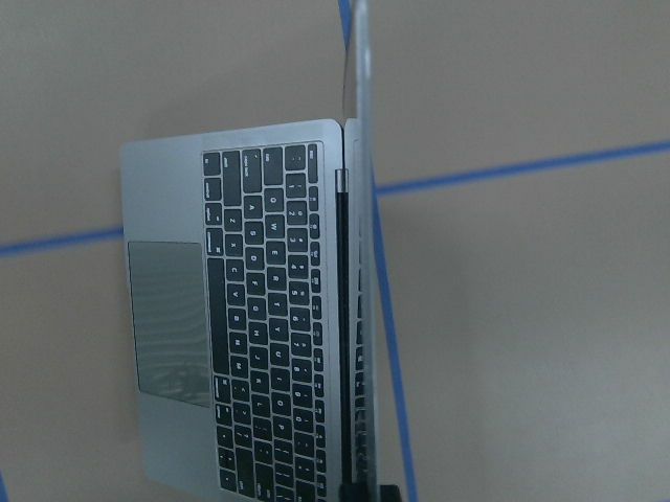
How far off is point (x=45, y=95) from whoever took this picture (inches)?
16.6 in

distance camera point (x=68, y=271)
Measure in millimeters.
443 mm

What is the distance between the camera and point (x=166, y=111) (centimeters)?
42.9 cm

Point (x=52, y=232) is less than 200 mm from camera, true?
no

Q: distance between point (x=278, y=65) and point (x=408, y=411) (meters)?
0.344 m

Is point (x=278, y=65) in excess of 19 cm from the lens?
yes

